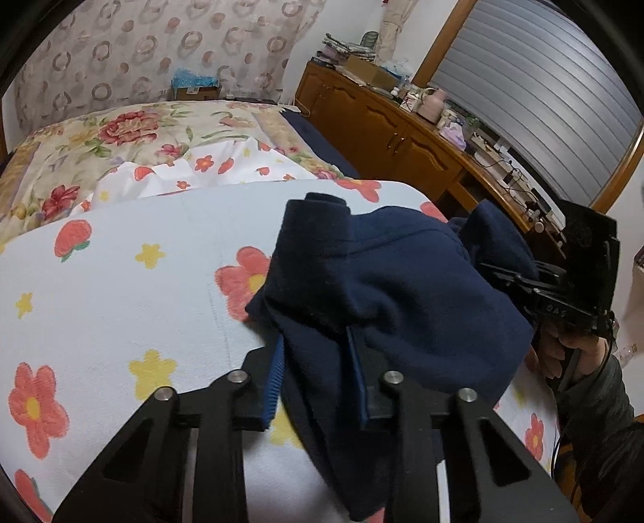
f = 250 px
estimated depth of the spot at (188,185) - 47 cm
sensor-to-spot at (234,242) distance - 16 cm
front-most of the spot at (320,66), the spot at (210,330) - the spot at (210,330)
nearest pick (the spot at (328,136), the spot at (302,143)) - the spot at (302,143)
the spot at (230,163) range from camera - 50 cm
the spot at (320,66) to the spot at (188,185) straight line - 158 cm
